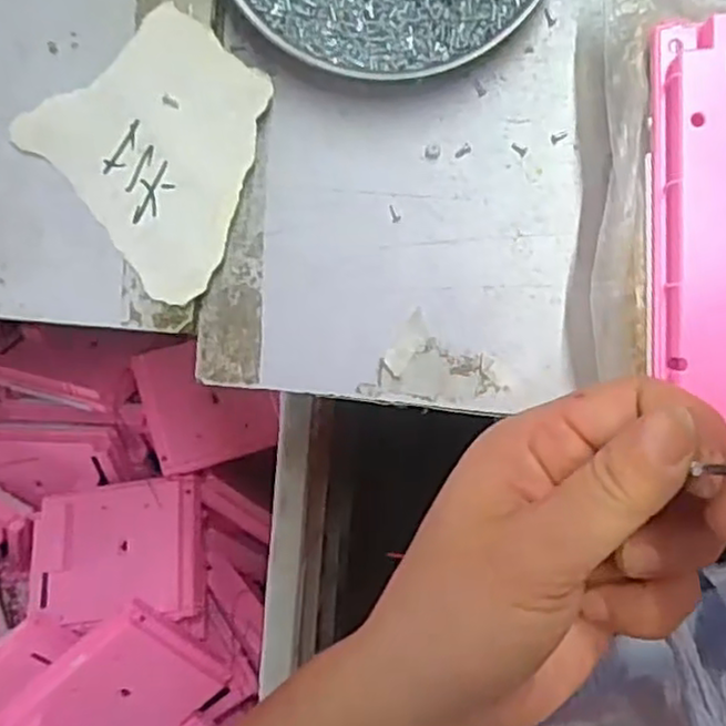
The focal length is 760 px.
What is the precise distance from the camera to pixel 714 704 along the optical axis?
214 mm

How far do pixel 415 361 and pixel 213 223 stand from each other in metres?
0.099

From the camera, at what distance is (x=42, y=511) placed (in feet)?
2.556

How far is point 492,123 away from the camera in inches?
12.00

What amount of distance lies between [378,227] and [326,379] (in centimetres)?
6.6

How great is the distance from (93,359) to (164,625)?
26.5 cm

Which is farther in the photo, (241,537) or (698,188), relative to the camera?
(241,537)

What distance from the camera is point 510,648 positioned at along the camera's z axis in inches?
7.58

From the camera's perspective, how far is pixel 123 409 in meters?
0.790

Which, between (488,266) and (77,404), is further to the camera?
(77,404)

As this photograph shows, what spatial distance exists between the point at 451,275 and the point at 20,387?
634 mm

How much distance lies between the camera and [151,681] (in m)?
0.708

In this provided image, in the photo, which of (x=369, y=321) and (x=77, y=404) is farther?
(x=77, y=404)

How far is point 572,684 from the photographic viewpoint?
8.88 inches

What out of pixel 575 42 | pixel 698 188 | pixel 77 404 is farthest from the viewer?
pixel 77 404

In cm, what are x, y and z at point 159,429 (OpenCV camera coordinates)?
(-19.6, 6.5, 76.2)

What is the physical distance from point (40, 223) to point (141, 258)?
0.044 m

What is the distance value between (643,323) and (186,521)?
1.865ft

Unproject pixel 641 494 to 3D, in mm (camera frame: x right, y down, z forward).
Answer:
(69, 33, 182)

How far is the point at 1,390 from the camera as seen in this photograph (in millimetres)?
818

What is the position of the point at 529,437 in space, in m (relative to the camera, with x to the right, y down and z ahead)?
(0.048, 0.021, 0.215)

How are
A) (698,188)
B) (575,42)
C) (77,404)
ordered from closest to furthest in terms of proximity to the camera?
(698,188) < (575,42) < (77,404)

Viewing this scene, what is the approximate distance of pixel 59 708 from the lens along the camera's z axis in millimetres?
668
